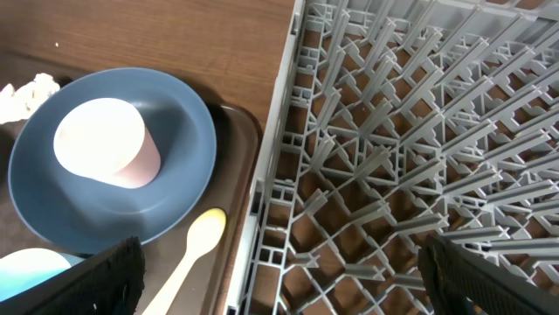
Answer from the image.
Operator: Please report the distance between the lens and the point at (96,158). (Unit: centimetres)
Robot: 24 centimetres.
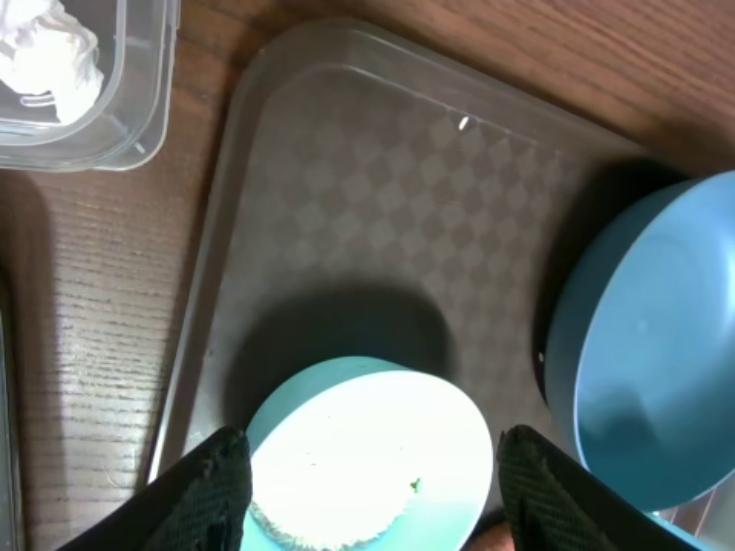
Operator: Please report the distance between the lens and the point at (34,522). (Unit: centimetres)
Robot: 21 centimetres.
